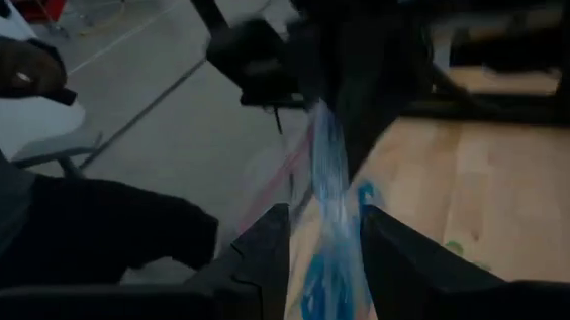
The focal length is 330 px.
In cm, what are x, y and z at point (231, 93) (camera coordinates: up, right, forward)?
(46.0, -36.5, 227.9)

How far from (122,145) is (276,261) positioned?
2.296 metres

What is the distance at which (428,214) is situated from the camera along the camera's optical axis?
0.461 m

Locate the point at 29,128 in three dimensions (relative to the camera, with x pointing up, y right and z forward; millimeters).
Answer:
(201, -1639, 2113)

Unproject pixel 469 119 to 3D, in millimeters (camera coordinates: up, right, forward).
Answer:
(71, 325, 572)

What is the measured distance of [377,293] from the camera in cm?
8.6

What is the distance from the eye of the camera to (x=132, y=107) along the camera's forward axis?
8.148ft

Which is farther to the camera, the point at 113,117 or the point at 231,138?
the point at 113,117

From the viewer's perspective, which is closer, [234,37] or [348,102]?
[348,102]

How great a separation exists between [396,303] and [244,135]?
5.991 feet

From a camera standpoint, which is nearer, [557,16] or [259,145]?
[557,16]

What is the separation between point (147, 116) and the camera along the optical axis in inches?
91.67

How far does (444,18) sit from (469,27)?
0.44 inches

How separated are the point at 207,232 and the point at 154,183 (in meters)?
1.038

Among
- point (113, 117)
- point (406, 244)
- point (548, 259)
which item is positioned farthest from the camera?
point (113, 117)

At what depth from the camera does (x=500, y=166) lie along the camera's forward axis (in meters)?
0.490

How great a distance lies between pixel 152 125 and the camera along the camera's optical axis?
221.7 cm

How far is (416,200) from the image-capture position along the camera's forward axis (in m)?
0.483

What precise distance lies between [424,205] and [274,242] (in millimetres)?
449

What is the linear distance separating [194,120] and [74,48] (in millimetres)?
2592

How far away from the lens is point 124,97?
2656mm

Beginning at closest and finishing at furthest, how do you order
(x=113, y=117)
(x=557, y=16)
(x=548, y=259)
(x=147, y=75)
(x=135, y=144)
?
(x=557, y=16) < (x=548, y=259) < (x=135, y=144) < (x=113, y=117) < (x=147, y=75)

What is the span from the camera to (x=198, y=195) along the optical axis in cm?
160.9
